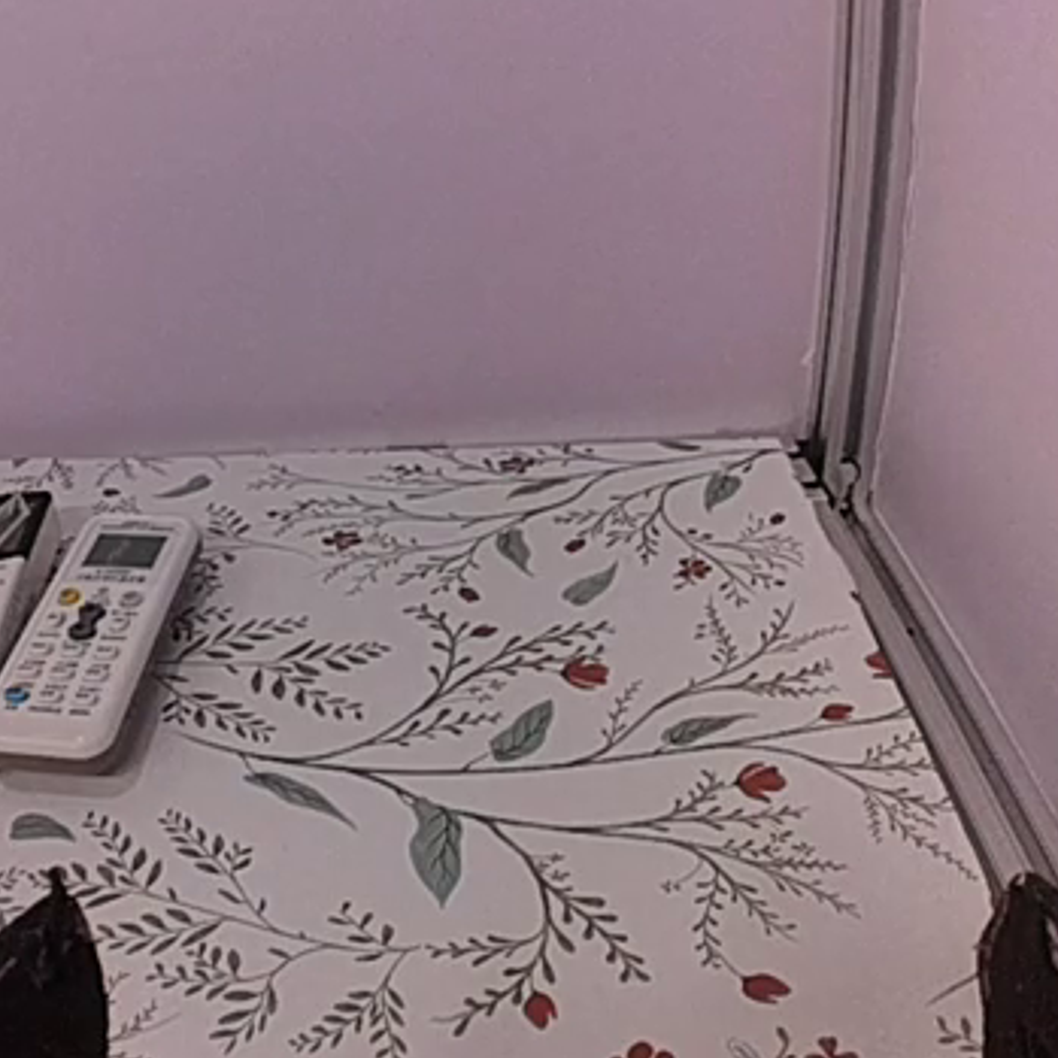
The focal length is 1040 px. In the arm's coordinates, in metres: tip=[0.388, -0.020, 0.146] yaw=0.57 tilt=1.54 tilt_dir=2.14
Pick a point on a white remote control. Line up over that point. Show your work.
White remote control: at (74, 674)
Where the gripper would land: below the image
Gap right in the image: about -0.151 m
Gap up in the image: about 0.180 m
Image right, in the arm's axes = (cos(yaw), sin(yaw)) = (cos(0.57), sin(0.57)) = (0.842, 0.540)
Image up, in the arm's axes = (-sin(yaw), cos(yaw)) = (-0.540, 0.842)
Move = gap right * image right + gap up * image up = -0.151 * (0.842, 0.540) + 0.180 * (-0.540, 0.842) = (-0.224, 0.070) m
New position = tip + move = (0.388, -0.020) + (-0.224, 0.070) = (0.164, 0.050) m
Distance to move = sqrt((-0.224)^2 + 0.070^2) = 0.235 m
Lined up already (within 0.02 m)? 0.235 >= 0.02, so no
